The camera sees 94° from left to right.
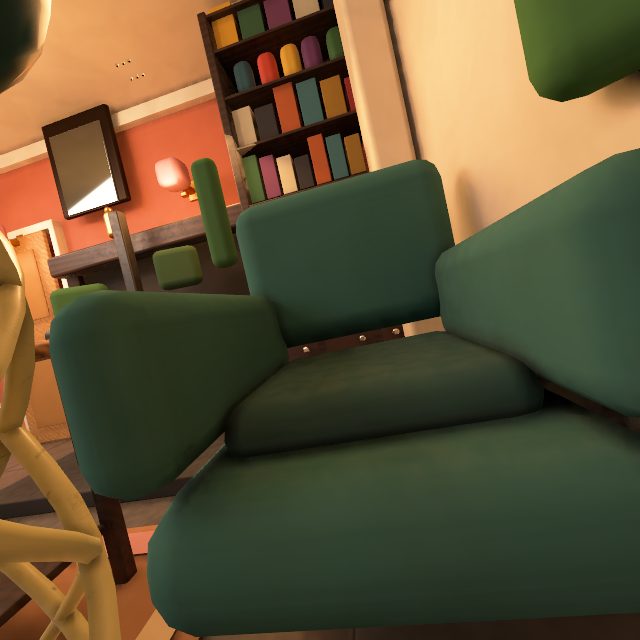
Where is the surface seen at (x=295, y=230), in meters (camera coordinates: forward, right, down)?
(1.023, -0.084, -0.307)

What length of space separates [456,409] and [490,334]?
225mm

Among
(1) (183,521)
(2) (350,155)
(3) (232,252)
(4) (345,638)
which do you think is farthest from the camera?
(2) (350,155)

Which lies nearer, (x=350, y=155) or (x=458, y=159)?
(x=458, y=159)

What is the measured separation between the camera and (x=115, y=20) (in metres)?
2.045

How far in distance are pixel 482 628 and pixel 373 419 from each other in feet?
1.846

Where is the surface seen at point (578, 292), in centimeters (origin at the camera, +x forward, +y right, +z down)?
(35.1, 30.5, -3.2)

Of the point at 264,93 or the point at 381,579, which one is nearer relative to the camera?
the point at 381,579

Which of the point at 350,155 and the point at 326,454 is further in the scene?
the point at 350,155

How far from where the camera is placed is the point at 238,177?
205.6 centimetres

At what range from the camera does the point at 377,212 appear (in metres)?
0.981

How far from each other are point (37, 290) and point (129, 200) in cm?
131.2

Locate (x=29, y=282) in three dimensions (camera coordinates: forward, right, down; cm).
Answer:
(293.0, -286.0, -36.9)

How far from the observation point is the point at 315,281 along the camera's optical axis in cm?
102.5

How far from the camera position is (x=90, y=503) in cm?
152.6

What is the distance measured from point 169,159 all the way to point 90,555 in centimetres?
281.7

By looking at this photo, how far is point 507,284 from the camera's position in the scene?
1.671ft

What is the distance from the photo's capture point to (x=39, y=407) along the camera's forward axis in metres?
3.014

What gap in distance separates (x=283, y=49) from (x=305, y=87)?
324 millimetres

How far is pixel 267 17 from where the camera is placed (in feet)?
6.578

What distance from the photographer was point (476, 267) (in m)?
0.624

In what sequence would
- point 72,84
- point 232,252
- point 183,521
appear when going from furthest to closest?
point 72,84 > point 232,252 > point 183,521

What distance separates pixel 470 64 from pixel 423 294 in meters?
0.639
